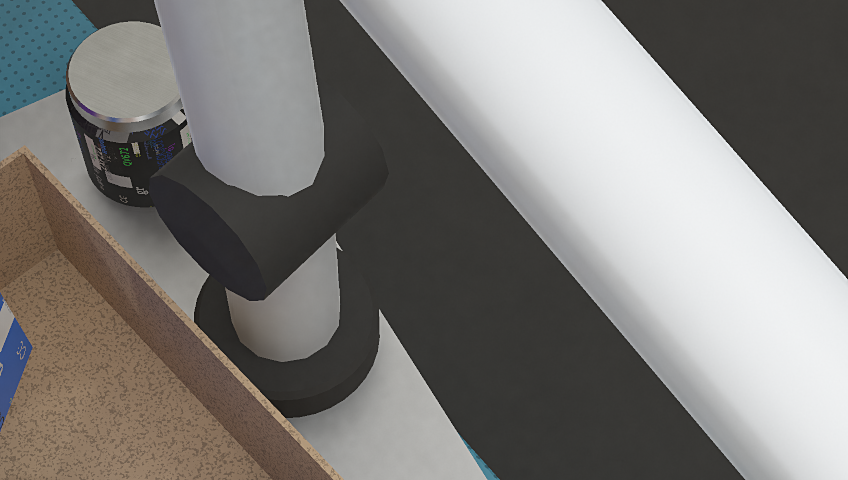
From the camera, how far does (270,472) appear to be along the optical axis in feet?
3.309

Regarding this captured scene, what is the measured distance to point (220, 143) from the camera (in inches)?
32.38

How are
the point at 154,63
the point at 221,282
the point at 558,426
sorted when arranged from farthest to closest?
the point at 558,426
the point at 154,63
the point at 221,282

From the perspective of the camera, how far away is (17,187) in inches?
40.05

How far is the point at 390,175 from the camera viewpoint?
186.5cm

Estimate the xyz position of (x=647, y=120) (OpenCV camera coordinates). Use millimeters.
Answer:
(73, -39, 535)

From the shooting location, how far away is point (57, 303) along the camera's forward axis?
3.535 feet

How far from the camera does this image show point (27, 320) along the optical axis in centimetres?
107.1

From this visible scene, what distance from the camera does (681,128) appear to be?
0.539 meters

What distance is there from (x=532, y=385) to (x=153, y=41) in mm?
786

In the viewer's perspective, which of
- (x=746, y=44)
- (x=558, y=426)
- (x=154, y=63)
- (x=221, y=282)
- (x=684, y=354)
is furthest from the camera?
(x=746, y=44)

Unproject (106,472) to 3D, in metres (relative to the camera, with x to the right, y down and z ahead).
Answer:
(-0.198, 0.145, 1.018)

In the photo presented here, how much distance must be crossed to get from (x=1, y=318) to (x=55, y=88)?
28.6 centimetres

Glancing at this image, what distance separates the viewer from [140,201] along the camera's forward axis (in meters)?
1.106

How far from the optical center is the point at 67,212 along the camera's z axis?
1.003 m

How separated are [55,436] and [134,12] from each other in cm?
103.6

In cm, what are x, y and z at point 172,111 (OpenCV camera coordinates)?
(-16.1, -8.2, 104.2)

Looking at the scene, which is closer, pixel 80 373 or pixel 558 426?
pixel 80 373

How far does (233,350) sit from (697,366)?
21.23 inches

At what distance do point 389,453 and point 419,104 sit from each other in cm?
93.3

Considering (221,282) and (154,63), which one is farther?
(154,63)

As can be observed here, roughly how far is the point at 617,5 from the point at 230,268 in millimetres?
1191
